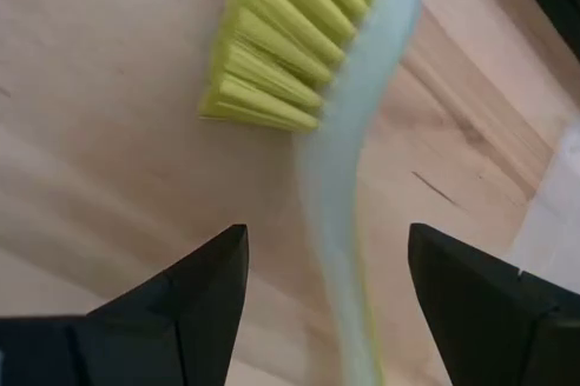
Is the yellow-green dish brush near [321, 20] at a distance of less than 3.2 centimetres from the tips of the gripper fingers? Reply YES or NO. NO
